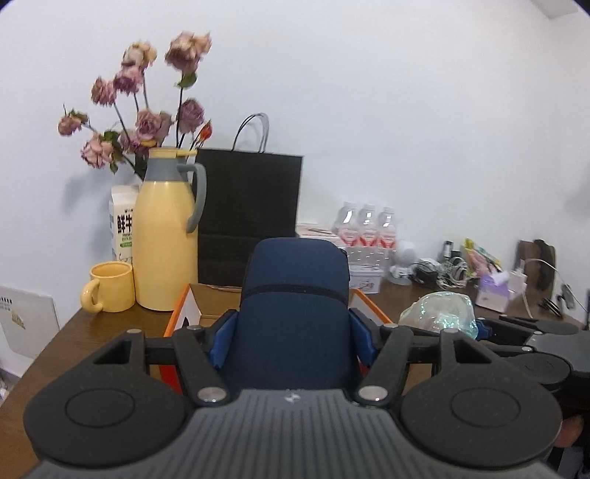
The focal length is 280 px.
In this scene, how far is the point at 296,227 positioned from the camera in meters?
0.706

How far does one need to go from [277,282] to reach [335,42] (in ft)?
2.705

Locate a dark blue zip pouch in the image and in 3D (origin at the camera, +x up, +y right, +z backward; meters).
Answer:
[295, 306], at (-0.029, 0.001, -0.131)

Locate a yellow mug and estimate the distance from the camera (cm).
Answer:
(111,287), 44.0 cm

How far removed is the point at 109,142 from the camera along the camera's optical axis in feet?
1.498

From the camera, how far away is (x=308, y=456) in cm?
4.0

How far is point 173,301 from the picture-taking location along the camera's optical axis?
49.8cm

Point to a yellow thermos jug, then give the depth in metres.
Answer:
(166, 236), 0.469 metres

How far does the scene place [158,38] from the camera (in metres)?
0.563

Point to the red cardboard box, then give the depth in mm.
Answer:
[186, 308], 423 mm

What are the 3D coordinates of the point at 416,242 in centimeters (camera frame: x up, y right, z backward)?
(1.3, 41.0, -85.8)

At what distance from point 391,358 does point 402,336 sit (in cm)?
1.9

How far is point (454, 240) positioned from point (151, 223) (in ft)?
3.096

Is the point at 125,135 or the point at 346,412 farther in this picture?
the point at 125,135

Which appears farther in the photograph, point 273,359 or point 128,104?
point 128,104

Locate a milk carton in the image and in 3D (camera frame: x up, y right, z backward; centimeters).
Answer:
(124, 225), at (4.7, -37.2, -52.2)

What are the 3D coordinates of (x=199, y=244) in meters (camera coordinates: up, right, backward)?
(0.005, -0.223, -0.629)

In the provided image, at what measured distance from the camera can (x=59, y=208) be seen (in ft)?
2.065

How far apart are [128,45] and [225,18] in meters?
0.305

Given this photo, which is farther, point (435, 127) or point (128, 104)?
point (435, 127)

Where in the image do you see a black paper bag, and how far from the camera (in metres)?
(251,217), 0.640 metres

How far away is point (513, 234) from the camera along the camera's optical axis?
0.935m

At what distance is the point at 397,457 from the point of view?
38 millimetres
